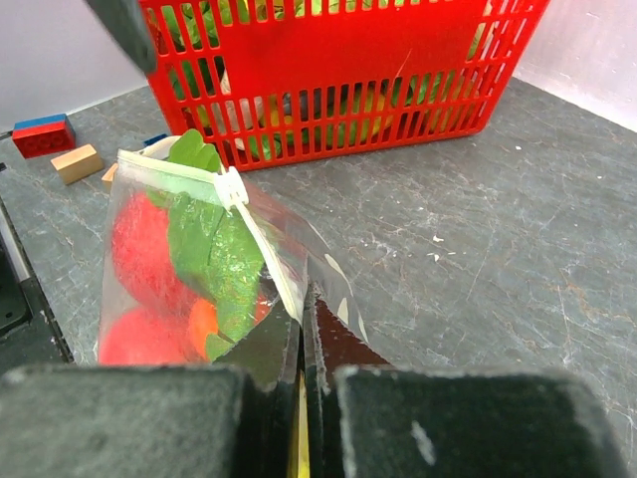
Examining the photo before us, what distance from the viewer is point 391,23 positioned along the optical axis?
40.6cm

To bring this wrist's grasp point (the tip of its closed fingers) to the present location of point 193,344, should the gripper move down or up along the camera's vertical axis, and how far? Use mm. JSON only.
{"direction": "down", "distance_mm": 31}

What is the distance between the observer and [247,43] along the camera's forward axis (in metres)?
0.388

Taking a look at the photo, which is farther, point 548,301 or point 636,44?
point 636,44

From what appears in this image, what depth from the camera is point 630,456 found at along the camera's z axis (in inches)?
12.56

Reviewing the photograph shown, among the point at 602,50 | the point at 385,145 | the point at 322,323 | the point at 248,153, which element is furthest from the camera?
the point at 602,50

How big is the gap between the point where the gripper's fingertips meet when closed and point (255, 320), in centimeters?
2.5

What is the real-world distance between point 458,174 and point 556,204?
0.369ft

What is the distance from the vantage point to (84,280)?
42.1 centimetres

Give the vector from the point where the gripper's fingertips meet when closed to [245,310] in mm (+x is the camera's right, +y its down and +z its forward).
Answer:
(-22, 10, 12)

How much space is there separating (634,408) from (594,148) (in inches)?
13.55

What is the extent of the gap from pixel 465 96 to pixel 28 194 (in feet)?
1.744

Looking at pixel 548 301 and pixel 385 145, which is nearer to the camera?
pixel 548 301

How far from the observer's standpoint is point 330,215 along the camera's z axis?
18.86 inches

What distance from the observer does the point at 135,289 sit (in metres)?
0.225

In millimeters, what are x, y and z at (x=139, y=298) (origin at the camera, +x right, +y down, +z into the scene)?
(-95, 31, 225)

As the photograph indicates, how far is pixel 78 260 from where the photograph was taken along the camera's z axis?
0.438 meters

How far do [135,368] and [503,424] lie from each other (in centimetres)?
2.9

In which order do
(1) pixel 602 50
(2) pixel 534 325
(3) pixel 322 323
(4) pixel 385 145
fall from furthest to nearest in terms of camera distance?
(1) pixel 602 50
(4) pixel 385 145
(2) pixel 534 325
(3) pixel 322 323

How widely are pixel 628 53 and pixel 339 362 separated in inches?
27.13

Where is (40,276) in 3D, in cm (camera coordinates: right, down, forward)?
(-28.2, 3.8, 42.6)

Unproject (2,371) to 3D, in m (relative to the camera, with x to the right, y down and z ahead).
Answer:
(-0.269, 0.113, 0.355)

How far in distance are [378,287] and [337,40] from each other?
23.8 centimetres

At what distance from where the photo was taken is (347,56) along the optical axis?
0.423 metres

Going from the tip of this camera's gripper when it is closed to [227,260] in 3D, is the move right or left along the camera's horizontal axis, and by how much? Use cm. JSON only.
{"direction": "left", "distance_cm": 3.0}

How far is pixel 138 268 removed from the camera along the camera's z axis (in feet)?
0.716

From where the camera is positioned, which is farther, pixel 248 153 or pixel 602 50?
pixel 602 50
